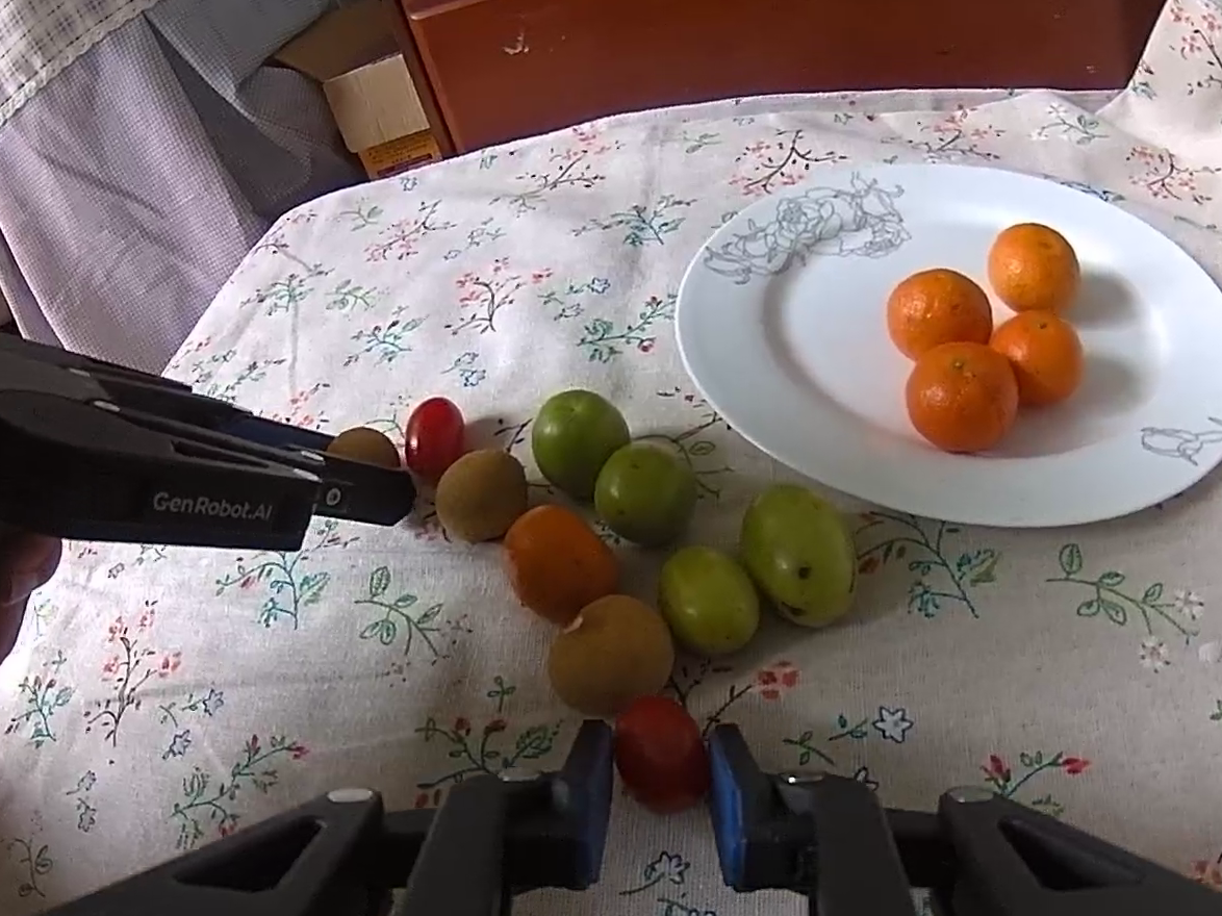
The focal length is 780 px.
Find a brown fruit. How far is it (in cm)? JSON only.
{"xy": [610, 659], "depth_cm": 17.6}
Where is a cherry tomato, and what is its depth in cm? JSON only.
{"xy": [662, 762], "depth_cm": 14.0}
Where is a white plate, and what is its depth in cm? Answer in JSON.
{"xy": [783, 339], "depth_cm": 25.5}
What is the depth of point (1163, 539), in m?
0.184
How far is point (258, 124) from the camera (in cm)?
48.8
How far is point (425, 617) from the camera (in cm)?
22.3
